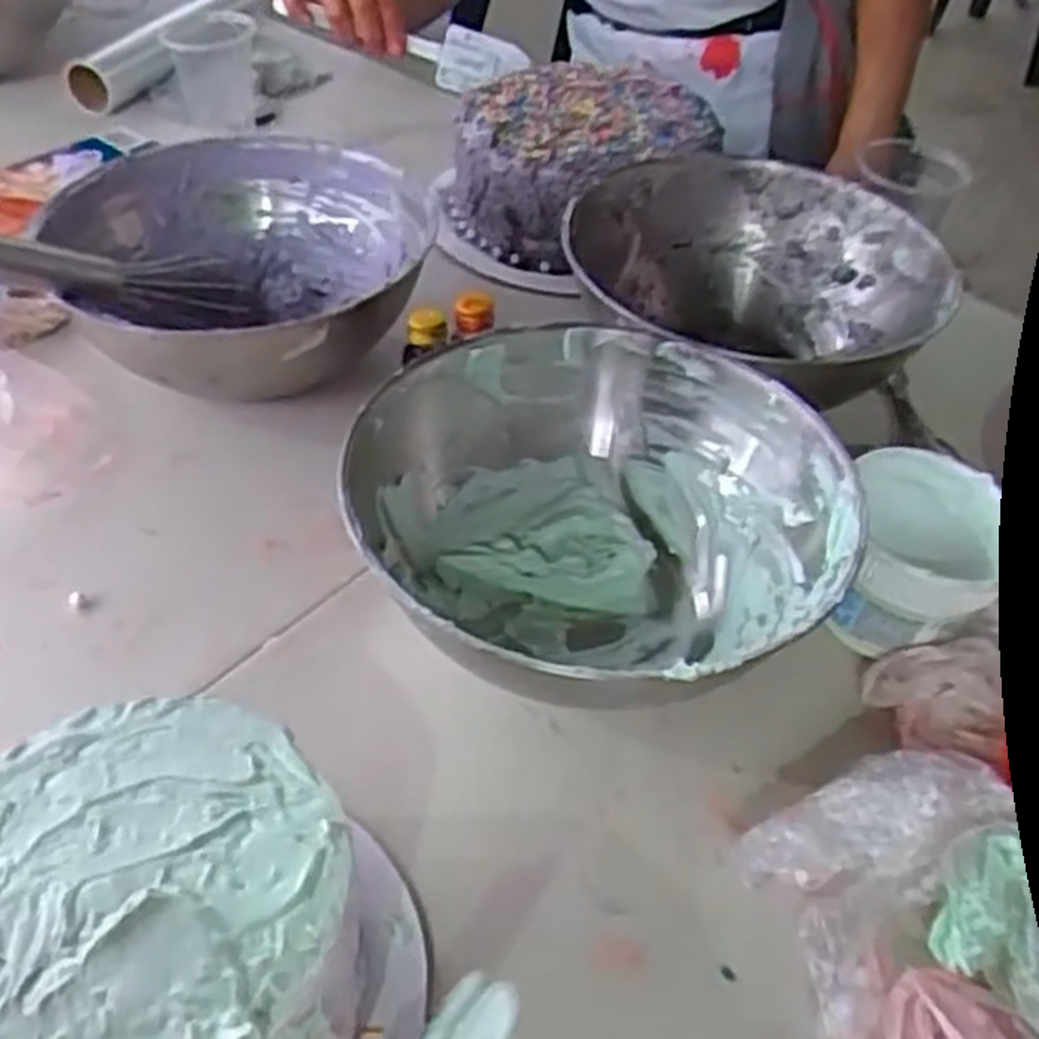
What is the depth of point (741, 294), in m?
0.661
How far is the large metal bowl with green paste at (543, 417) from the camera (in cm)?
55.0
